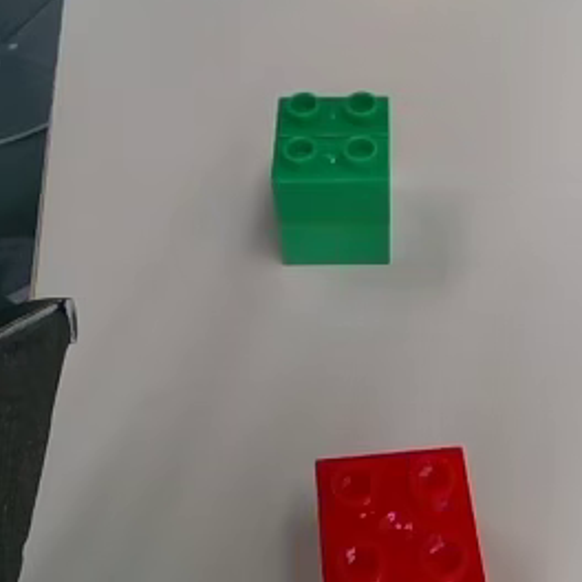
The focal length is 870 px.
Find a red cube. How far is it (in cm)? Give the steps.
Location: (397, 550)
Edges: (321, 557), (479, 543)
Span in the image = √((479 - 321)² + (557 - 543)²) = 159 px
Real span ≈ 3.1 cm
Depth = focal length · real span / span in the image = 870 · 3.1 / 159 = 17.0 cm
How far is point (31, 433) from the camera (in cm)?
9.0
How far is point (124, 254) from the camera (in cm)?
25.9
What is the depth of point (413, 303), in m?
0.242
